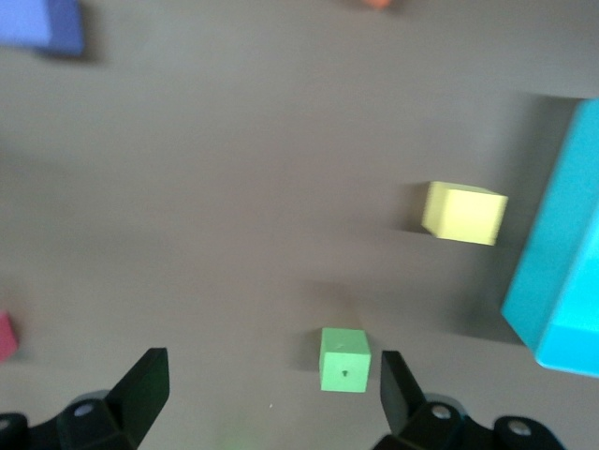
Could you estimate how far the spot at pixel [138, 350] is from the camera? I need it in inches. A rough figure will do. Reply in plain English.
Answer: The spot at pixel [138, 350] sits 21 inches from the camera.
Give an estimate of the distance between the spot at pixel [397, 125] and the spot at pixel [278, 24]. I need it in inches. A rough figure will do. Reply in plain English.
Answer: distance from the spot at pixel [397, 125] to the spot at pixel [278, 24] is roughly 7 inches
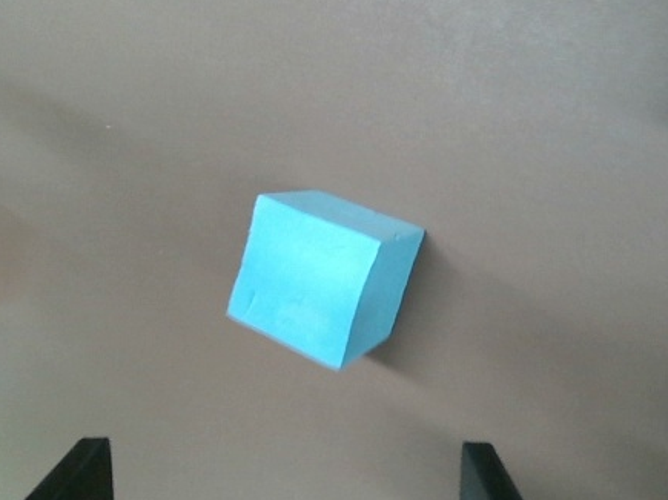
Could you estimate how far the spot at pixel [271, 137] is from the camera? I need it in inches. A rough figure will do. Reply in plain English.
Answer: The spot at pixel [271, 137] sits 13 inches from the camera.
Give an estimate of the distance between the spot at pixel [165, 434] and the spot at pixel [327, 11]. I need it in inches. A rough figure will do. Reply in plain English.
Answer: distance from the spot at pixel [165, 434] to the spot at pixel [327, 11] is roughly 11 inches
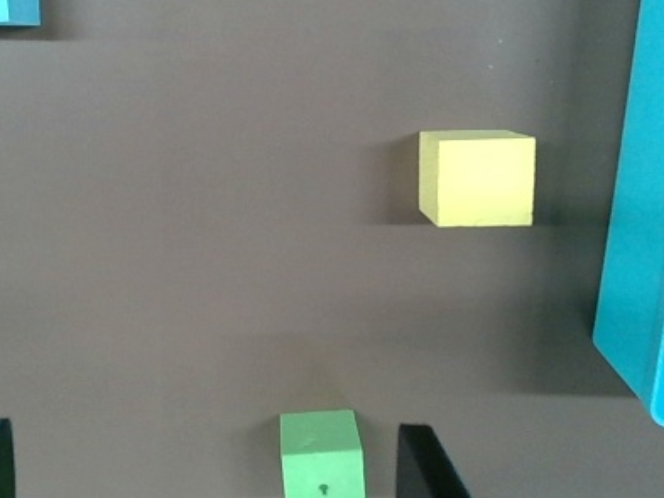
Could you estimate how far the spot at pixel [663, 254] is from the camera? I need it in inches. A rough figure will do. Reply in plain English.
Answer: The spot at pixel [663, 254] sits 18 inches from the camera.
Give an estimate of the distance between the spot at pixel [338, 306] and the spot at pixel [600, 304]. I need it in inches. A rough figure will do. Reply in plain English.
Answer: distance from the spot at pixel [338, 306] to the spot at pixel [600, 304] is roughly 8 inches
